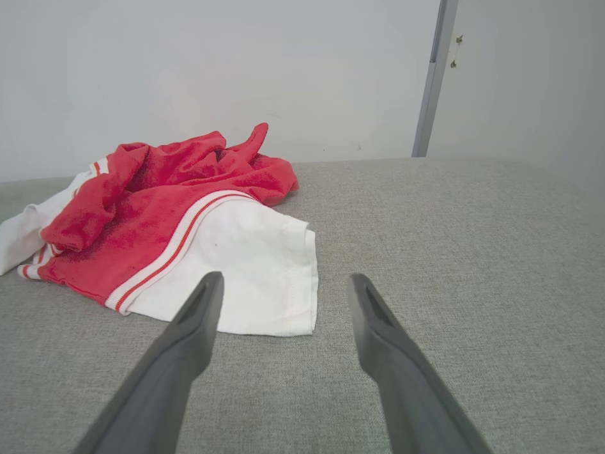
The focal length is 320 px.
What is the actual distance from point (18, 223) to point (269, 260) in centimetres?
21.0

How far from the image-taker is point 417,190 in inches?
13.47

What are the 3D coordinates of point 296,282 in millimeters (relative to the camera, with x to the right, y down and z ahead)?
(-4, 38, 216)

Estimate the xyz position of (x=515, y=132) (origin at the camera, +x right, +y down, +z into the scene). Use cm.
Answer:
(42.9, -19.0, 66.5)

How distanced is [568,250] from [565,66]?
1.751ft

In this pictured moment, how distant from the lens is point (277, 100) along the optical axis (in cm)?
53.5

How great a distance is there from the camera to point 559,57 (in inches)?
23.24

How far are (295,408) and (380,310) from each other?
0.335 ft

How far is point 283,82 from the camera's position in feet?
1.714

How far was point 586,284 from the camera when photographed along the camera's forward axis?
233 millimetres

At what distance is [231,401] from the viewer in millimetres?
163

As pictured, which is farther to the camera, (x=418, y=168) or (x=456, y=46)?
(x=456, y=46)

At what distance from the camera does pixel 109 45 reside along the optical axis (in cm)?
46.5

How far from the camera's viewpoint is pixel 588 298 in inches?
8.78

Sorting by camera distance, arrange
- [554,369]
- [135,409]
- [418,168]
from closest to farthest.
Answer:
[135,409], [554,369], [418,168]

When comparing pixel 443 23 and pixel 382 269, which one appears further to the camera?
pixel 443 23

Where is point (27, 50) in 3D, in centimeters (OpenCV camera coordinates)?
(-42.7, -27.6, 45.4)

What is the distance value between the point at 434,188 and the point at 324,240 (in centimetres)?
15.6

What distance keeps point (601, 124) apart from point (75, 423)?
0.940 meters

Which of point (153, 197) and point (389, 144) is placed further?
point (389, 144)

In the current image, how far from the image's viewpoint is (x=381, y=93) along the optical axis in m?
0.545

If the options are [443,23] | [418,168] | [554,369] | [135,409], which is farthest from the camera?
[443,23]

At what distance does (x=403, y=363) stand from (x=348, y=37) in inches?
20.96
